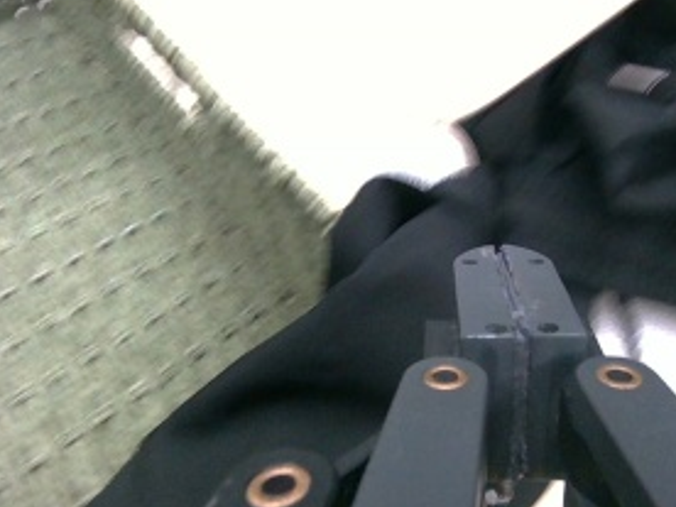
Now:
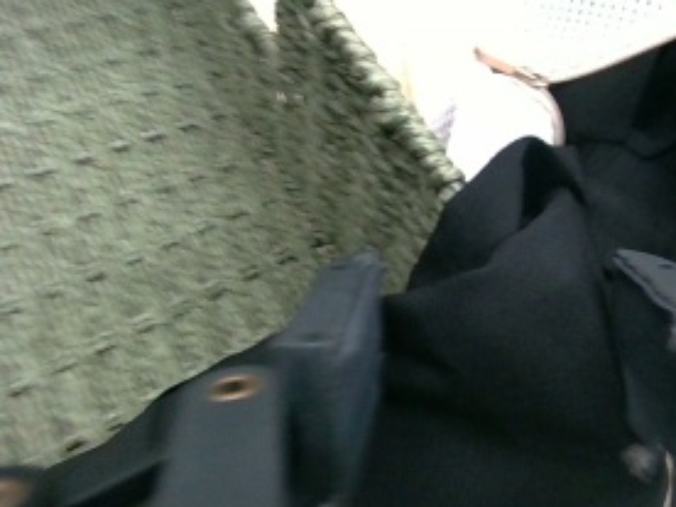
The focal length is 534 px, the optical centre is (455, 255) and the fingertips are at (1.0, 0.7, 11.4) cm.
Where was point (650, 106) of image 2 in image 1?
[553, 121]
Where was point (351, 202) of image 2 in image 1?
[294, 250]
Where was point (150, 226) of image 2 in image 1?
[139, 305]
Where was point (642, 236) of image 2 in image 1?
[565, 235]
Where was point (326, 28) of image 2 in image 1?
[227, 118]
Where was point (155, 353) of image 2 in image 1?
[153, 413]
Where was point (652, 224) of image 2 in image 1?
[574, 222]
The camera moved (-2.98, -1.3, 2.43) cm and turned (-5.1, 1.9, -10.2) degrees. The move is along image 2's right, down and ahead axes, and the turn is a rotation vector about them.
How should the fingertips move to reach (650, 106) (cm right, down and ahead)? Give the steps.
Match in image 1: (553, 121)
Lens distortion: small
With the camera's turn undone = (553, 121) rotated by (5.1, -1.9, 10.2) degrees = (564, 89)
Shift in x = 564 - 650 = -86 px
Pixels from centre = 564 - 455 = 109 px
Depth = (focal length * move right - pixels from centre * move ahead) / shift = (534 * (-2.98) - 109 * 2.43) / (-86) = (-1591.32 - 264.87) / (-86) = -1856.19 / (-86) = 21.6 cm
Right of the camera = (x - centre x) * depth / focal length = (650 - 455) * 21.6 / 534 = 7.9 cm
Down from the camera = (y - centre y) * depth / focal length = (106 - 255) * 21.6 / 534 = -6.0 cm
Offset = (right, down, depth) - fingertips = (7.9, -6.0, 21.6) - (1.0, 0.7, 11.4) = (6.9, -6.7, 10.2) cm
Between the fingers? no
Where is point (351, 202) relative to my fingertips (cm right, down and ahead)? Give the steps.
Match in image 1: (294, 250)
Lens distortion: small
With the camera's turn undone = (294, 250) rotated by (5.1, -1.9, 10.2) degrees = (281, 172)
Shift in x = 281 - 351 = -70 px
Pixels from centre = 281 - 455 = -174 px
Depth = (focal length * move right - pixels from centre * move ahead) / shift = (534 * (-2.98) - (-174) * 2.43) / (-70) = (-1591.32 - (-422.82)) / (-70) = -1168.5 / (-70) = 16.7 cm
Right of the camera = (x - centre x) * depth / focal length = (351 - 455) * 16.7 / 534 = -3.3 cm
Down from the camera = (y - centre y) * depth / focal length = (202 - 255) * 16.7 / 534 = -1.7 cm
Offset = (right, down, depth) - fingertips = (-3.3, -1.7, 16.7) - (1.0, 0.7, 11.4) = (-4.3, -2.4, 5.3) cm
Between the fingers? no
